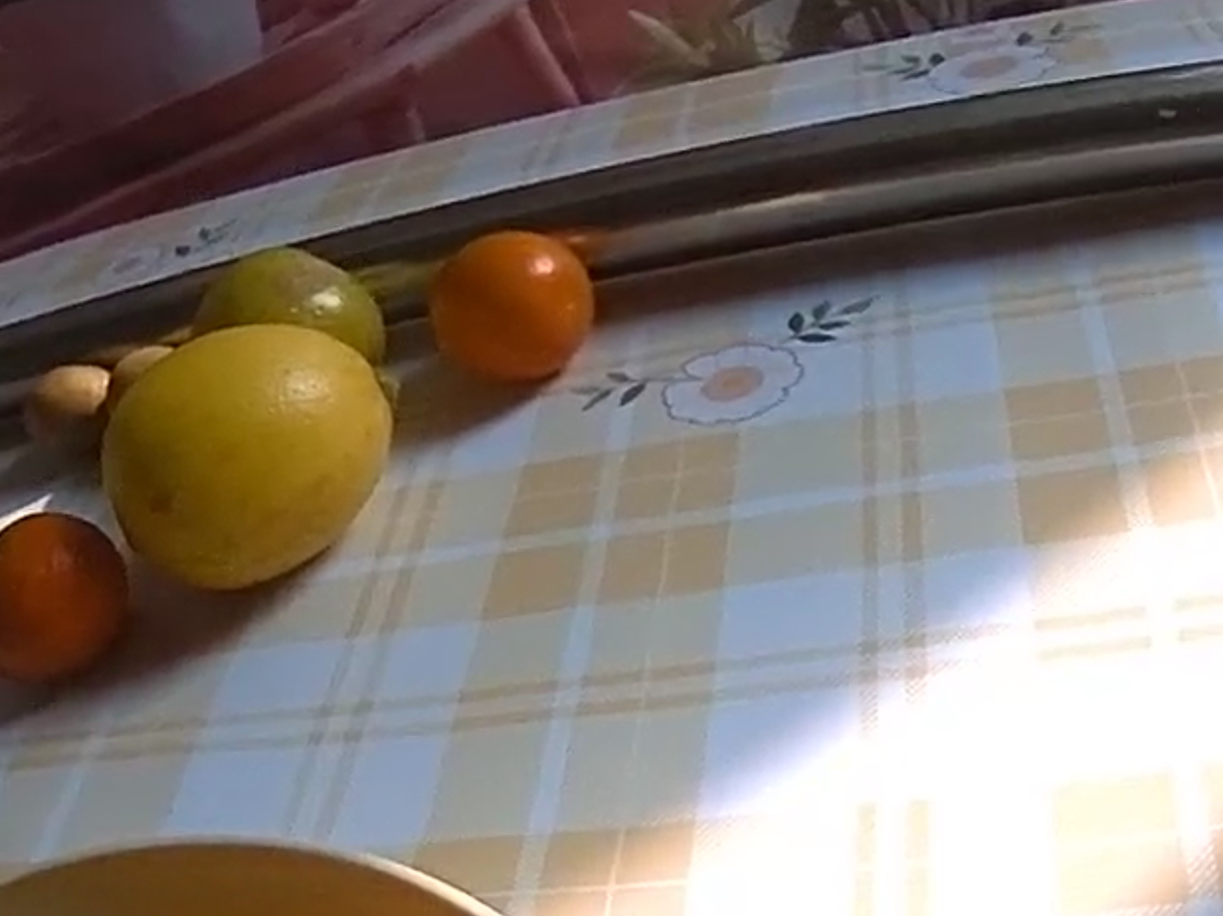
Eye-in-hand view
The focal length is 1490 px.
Sweeping a vertical line from the image's left edge toward its right, would it reach the lemon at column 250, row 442 before the orange at column 515, row 299?
Yes
Discarding the one that sits lower in the picture, which of the lemon or the orange at column 515, row 299 is kept?
The orange
If a strip of tape covers one side edge of the picture far enough to hide the lemon but not the orange at column 515, row 299, which edge is it on: left or right?
Left
